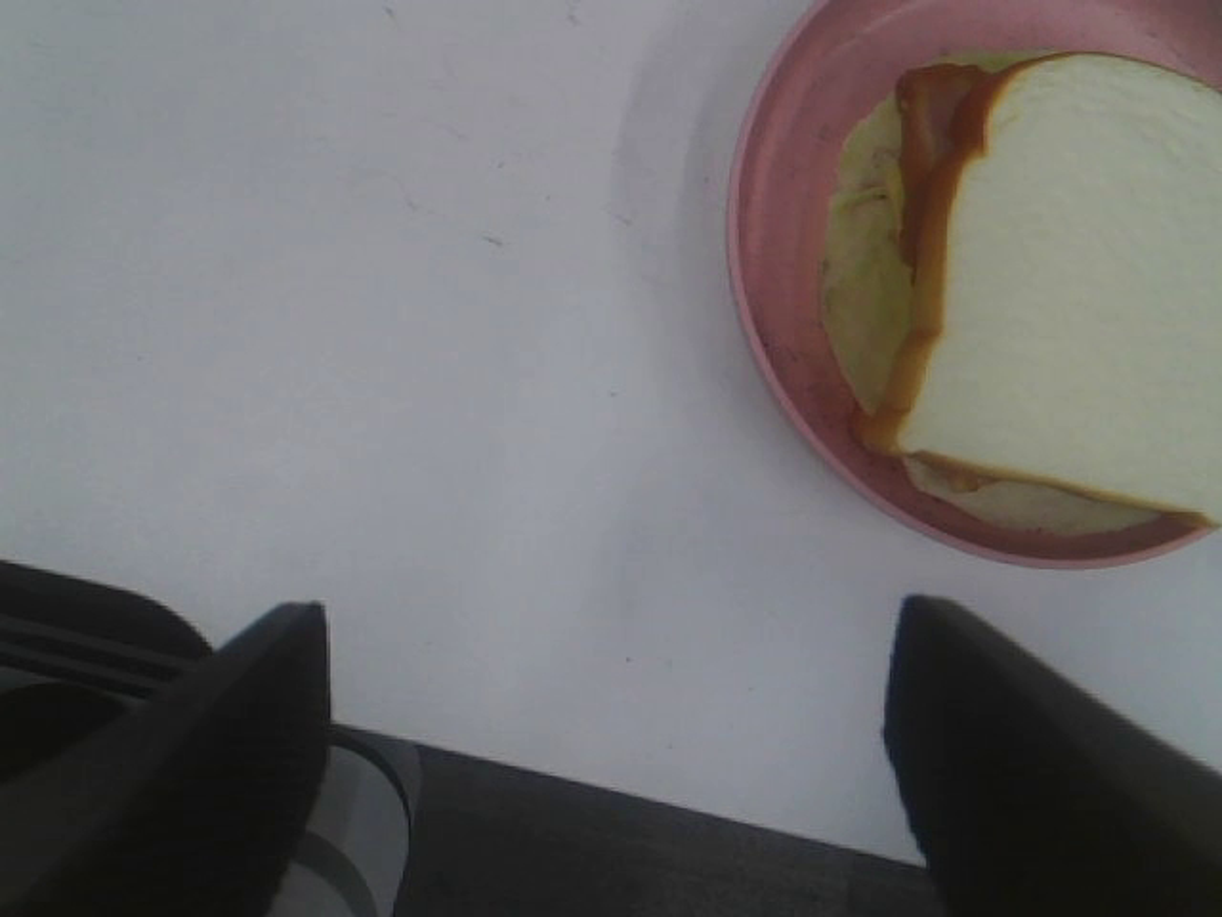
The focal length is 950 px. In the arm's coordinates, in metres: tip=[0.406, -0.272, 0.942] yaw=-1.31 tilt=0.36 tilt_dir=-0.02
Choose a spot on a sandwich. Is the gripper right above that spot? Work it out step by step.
Sandwich: pixel (1024, 247)
Spot straight below the gripper: (533, 505)
Offset right in the picture ≈ 0.141 m
Offset up in the picture ≈ 0.080 m
Picture right, in the arm's axes = (cos(yaw), sin(yaw)) = (cos(-1.31), sin(-1.31)) = (0.258, -0.966)
Picture up, in the arm's axes = (-sin(yaw), cos(yaw)) = (0.966, 0.258)
Move = offset right * picture right + offset up * picture up = 0.141 * (0.258, -0.966) + 0.080 * (0.966, 0.258) = (0.114, -0.116) m
Target = tip + move = (0.406, -0.272) + (0.114, -0.116) = (0.520, -0.388) m
Length of the move = sqrt(0.114^2 + (-0.116)^2) = 0.163 m
Lined up (within 0.02 m)? 0.163 >= 0.02, so no
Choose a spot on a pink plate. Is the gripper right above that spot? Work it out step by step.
Pink plate: pixel (846, 52)
Spot straight below the gripper: (533, 505)
Offset right in the picture ≈ 0.103 m
Offset up in the picture ≈ 0.152 m
Picture right, in the arm's axes = (cos(yaw), sin(yaw)) = (cos(-1.31), sin(-1.31)) = (0.258, -0.966)
Picture up, in the arm's axes = (-sin(yaw), cos(yaw)) = (0.966, 0.258)
Move = offset right * picture right + offset up * picture up = 0.103 * (0.258, -0.966) + 0.152 * (0.966, 0.258) = (0.173, -0.060) m
Target = tip + move = (0.406, -0.272) + (0.173, -0.060) = (0.579, -0.332) m
Length of the move = sqrt(0.173^2 + (-0.060)^2) = 0.183 m
Lined up (within 0.02 m)? 0.183 >= 0.02, so no
